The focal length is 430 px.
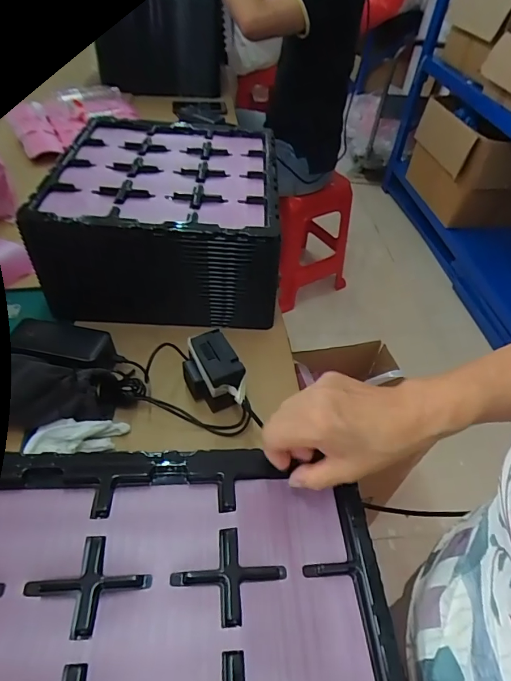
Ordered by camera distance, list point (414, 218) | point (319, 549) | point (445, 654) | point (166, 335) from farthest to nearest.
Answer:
point (414, 218), point (166, 335), point (319, 549), point (445, 654)

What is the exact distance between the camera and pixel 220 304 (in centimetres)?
62.7

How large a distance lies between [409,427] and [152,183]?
0.52 m

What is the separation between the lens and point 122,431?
1.695 feet

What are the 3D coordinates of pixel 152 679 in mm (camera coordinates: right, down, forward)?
(-77, 251, 317)

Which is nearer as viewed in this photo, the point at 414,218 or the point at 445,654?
the point at 445,654

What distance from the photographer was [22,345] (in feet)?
1.78

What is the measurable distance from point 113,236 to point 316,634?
1.561ft

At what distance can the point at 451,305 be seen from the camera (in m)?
1.83

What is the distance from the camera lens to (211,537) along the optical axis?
0.38m

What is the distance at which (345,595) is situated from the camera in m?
0.33

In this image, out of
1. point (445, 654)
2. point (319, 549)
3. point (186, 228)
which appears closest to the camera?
point (445, 654)

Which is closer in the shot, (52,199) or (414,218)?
(52,199)

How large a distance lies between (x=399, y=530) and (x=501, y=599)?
1.04 meters

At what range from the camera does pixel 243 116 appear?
1699 millimetres

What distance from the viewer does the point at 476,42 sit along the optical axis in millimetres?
1605

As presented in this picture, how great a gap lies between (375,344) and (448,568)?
72.1 cm

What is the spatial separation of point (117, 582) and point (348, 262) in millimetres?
1883

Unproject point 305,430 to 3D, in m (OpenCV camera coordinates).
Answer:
(0.038, 0.069, 0.326)

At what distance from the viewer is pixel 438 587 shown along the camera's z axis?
0.33 m

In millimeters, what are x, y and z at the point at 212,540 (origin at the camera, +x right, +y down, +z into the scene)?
(-39, 178, 380)

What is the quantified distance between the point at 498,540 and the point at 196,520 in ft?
0.83

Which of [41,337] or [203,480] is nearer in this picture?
[203,480]
